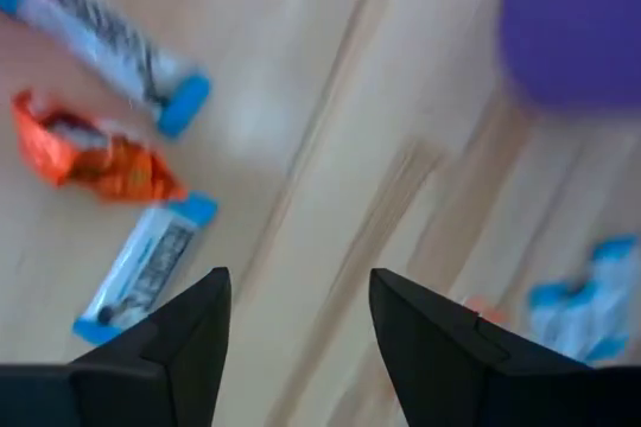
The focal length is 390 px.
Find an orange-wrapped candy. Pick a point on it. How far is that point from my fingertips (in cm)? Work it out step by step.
Where the fingertips would meet: at (302, 284), depth: about 11.0 cm
Orange-wrapped candy: at (88, 154), depth: about 16.2 cm
Ahead = object depth - fingertip depth = 16.2 - 11.0 = 5.2 cm
Right of the fingertips: about -8.5 cm
Down from the fingertips: about -4.5 cm
Total distance = sqrt(ahead^2 + right^2 + down^2) = sqrt(5.2^2 + (-8.5)^2 + (-4.5)^2) = 10.9 cm
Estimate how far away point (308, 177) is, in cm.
21.9
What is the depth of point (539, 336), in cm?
28.2
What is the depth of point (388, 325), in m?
0.093
